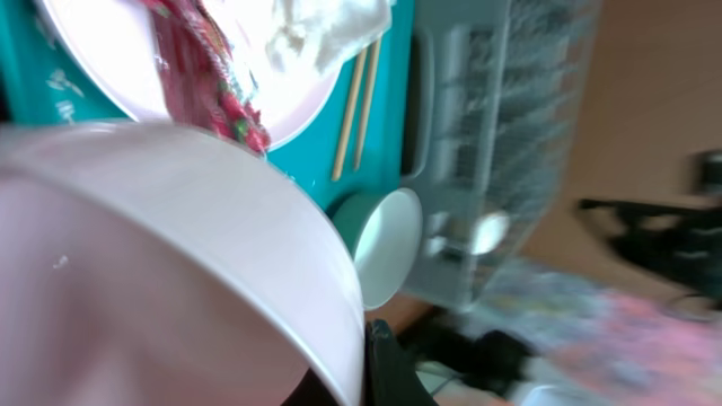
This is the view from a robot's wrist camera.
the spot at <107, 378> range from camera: 115mm
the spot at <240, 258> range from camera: 61mm
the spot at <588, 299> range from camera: 929mm
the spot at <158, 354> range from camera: 122mm
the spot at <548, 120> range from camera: 730mm
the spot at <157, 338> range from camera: 122mm
